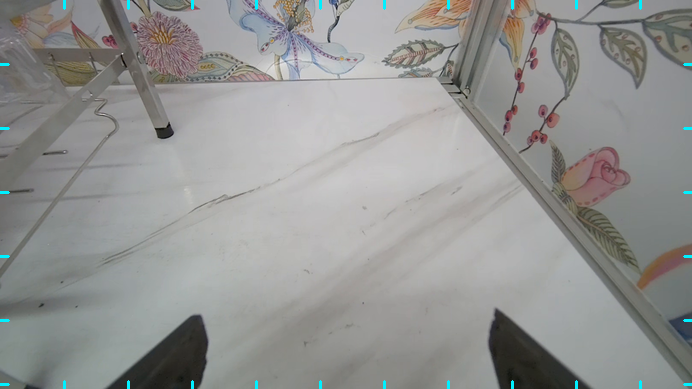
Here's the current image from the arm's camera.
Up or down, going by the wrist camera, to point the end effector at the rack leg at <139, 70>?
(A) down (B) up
(B)

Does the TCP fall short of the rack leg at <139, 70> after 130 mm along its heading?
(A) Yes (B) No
(A)

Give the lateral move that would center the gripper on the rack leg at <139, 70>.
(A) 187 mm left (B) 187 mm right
(A)

